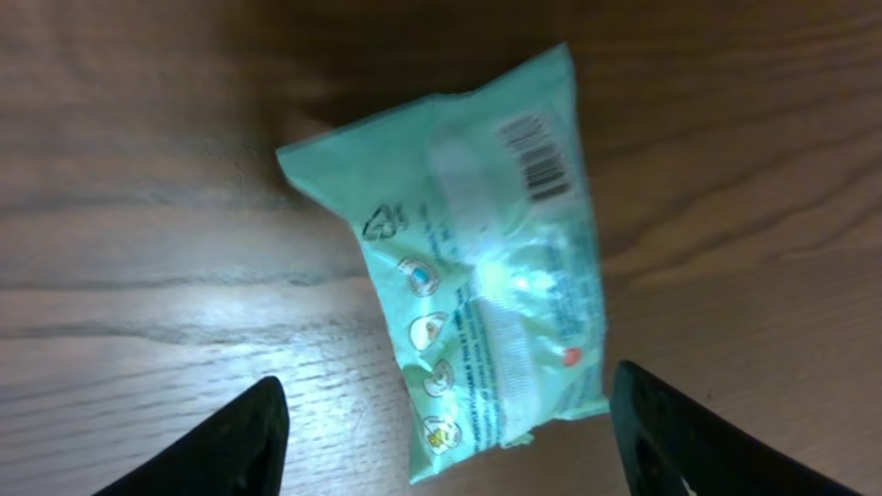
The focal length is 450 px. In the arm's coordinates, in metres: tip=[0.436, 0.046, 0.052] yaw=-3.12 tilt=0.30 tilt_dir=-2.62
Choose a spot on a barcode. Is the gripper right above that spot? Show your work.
Barcode: at (525, 132)
Where the gripper would land: (405, 336)
Error right in the picture ≈ 0.035 m
Error up in the picture ≈ 0.055 m
Picture right, in the arm's axes = (cos(yaw), sin(yaw)) = (cos(-3.12), sin(-3.12)) = (-1.000, -0.022)
Picture up, in the arm's axes = (-sin(yaw), cos(yaw)) = (0.022, -1.000)
Move = error right × picture right + error up × picture up = 0.035 × (-1.000, -0.022) + 0.055 × (0.022, -1.000) = (-0.034, -0.056) m
Goal = tip + move = (0.436, 0.046) + (-0.034, -0.056) = (0.402, -0.010) m
Length of the move = √((-0.034)² + (-0.056)²) = 0.066 m
Lined up (within 0.02 m)? 0.066 ≥ 0.02, so no
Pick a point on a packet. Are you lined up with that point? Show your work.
Packet: at (448, 177)
Where the gripper would land: (405, 336)
Error right in the picture ≈ 0.012 m
Error up in the picture ≈ 0.044 m
Picture right, in the arm's axes = (cos(yaw), sin(yaw)) = (cos(-3.12), sin(-3.12)) = (-1.000, -0.022)
Picture up, in the arm's axes = (-sin(yaw), cos(yaw)) = (0.022, -1.000)
Move = error right × picture right + error up × picture up = 0.012 × (-1.000, -0.022) + 0.044 × (0.022, -1.000) = (-0.011, -0.044) m
Goal = tip + move = (0.436, 0.046) + (-0.011, -0.044) = (0.425, 0.002) m
Length of the move = √((-0.011)² + (-0.044)²) = 0.045 m
Lined up (within 0.02 m)? 0.045 ≥ 0.02, so no
